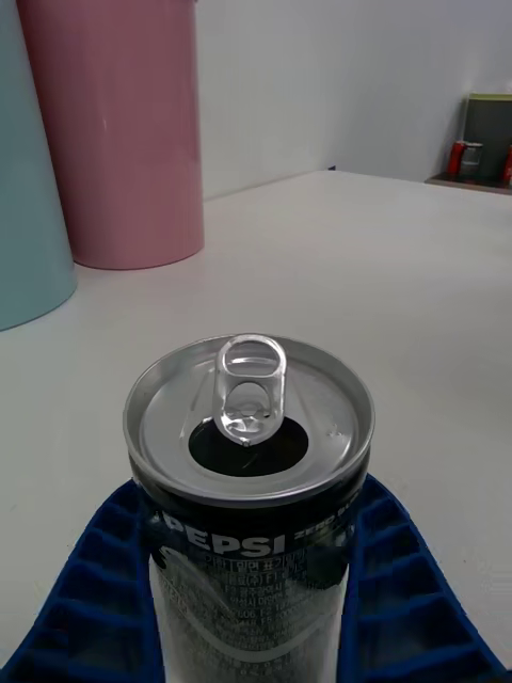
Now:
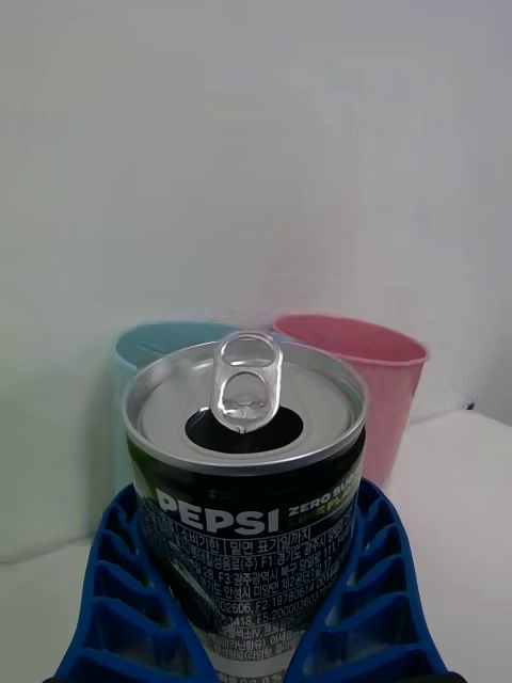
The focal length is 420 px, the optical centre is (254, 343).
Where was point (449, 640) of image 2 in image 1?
[264, 293]
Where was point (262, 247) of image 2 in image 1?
out of view
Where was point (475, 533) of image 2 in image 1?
[311, 233]
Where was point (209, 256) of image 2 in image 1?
out of view
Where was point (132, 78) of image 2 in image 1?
out of view
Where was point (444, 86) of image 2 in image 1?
out of view
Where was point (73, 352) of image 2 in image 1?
out of view
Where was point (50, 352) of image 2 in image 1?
out of view
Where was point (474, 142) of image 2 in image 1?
out of view
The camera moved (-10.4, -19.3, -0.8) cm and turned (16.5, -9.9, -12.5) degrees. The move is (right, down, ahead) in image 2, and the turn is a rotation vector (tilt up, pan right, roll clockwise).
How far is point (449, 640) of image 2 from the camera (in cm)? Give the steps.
In image 1: (264, 293)
Lens distortion: small
Corrected for the turn = (264, 293) rotated by (-16.5, 9.9, 12.5) degrees = (335, 426)
Disparity in y = 426 - 640 = -214 px
Pixels from centre = 426 - 343 = 83 px
Depth = (focal length · move down - pixels from centre · move ahead) / disparity = (420 · (-19.3) - 83 · (-0.8)) / (-214) = (-8106 - (-66.4)) / (-214) = -8039.6 / (-214) = 37.6 cm
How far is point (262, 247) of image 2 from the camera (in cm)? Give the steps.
In image 1: out of view, so can't triangulate
Depth ≈ 43.5 cm
